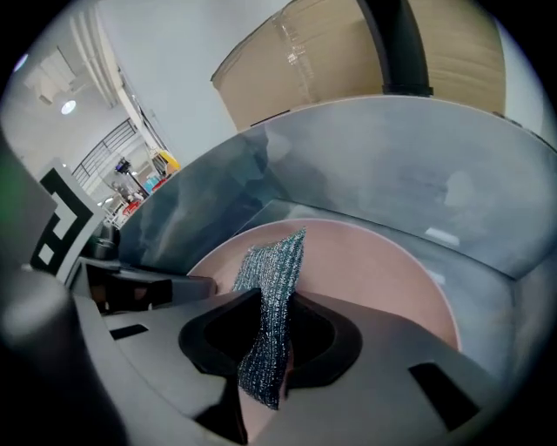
camera-nearest of pixel (x=191, y=141) and the plate seen at (x=374, y=270) ... plate seen at (x=374, y=270)
depth at pixel (x=244, y=186) (centimeters) ... 20.4
viewer distance to pixel (x=310, y=166) (centimeters) ... 14.2
